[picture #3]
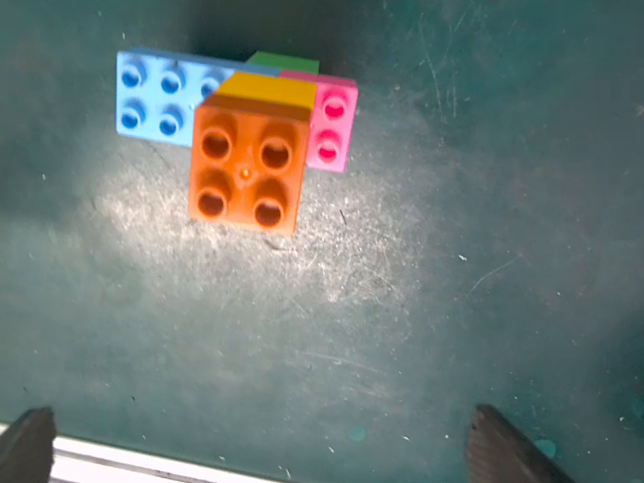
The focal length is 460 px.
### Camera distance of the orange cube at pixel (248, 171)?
Looks like 12.6 cm.

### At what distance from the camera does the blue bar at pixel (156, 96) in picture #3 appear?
17.5 cm or so.

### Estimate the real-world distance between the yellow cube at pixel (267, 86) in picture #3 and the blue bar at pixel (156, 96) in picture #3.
5.7 cm or so.

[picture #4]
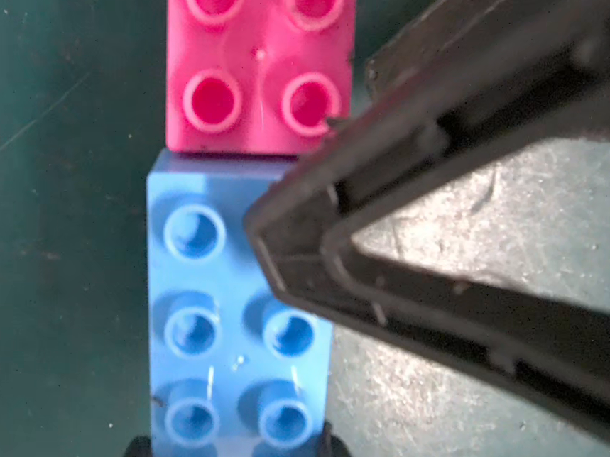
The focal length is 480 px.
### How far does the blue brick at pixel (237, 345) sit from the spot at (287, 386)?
Roughly 1.2 cm.

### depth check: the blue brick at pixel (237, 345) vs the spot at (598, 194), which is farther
The spot at (598, 194) sits farther back.

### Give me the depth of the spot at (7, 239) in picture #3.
Close to 26.7 cm.

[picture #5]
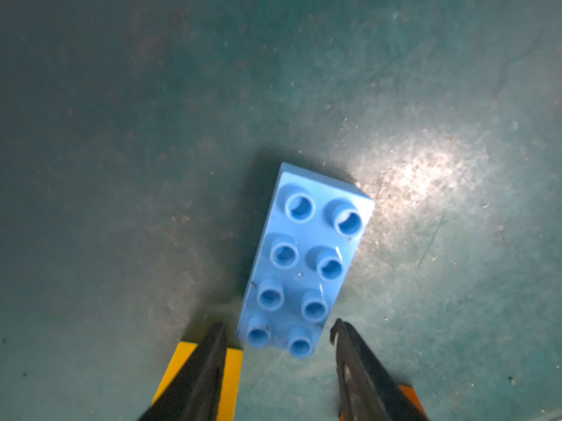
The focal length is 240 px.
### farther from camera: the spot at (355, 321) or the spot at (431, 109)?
The more distant is the spot at (355, 321).

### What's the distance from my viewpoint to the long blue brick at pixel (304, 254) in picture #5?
The camera is 8.1 cm from the long blue brick at pixel (304, 254) in picture #5.

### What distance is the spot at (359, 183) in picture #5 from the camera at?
The spot at (359, 183) in picture #5 sits about 9.0 cm away.

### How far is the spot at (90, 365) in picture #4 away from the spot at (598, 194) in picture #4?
About 16.1 cm, straight-line.

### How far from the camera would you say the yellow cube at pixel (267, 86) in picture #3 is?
Maybe 14.8 cm.

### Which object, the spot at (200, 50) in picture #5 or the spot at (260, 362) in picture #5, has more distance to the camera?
The spot at (260, 362) in picture #5 is more distant.

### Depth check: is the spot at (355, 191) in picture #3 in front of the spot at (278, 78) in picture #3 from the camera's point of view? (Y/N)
N

